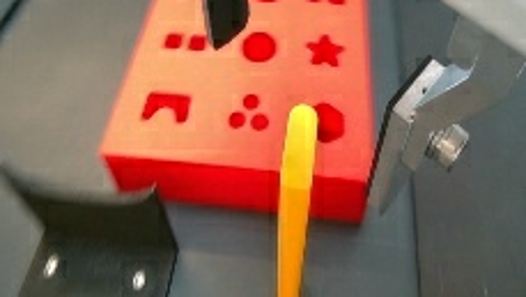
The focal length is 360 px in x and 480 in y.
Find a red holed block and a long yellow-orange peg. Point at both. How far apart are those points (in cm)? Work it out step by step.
Red holed block: pixel (189, 120), depth ≈ 31.3 cm
Long yellow-orange peg: pixel (297, 153), depth ≈ 17.2 cm
Offset in the image plane ≈ 9.1 cm
Depth offset = 31.3 − 17.2 = 14.1 cm
Distance = √(offset in the image plane² + depth offset²) = √(9.1² + 14.1²) = 16.8 cm
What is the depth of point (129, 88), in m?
0.33
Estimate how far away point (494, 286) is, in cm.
24.8
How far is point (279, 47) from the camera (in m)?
0.36
